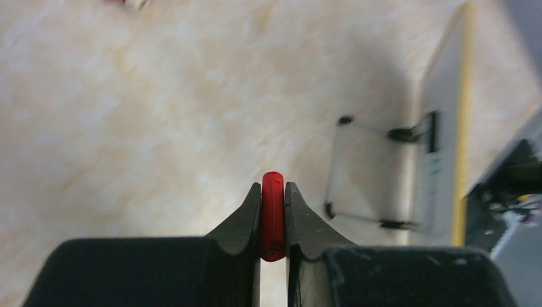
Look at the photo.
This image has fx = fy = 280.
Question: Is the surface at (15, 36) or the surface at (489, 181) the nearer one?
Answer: the surface at (15, 36)

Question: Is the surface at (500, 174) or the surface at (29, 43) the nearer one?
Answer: the surface at (29, 43)

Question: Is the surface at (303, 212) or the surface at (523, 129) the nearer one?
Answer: the surface at (303, 212)

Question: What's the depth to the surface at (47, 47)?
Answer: roughly 30 centimeters

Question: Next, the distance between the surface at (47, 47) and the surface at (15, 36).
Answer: roughly 3 centimeters

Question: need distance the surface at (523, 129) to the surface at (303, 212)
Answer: roughly 73 centimeters

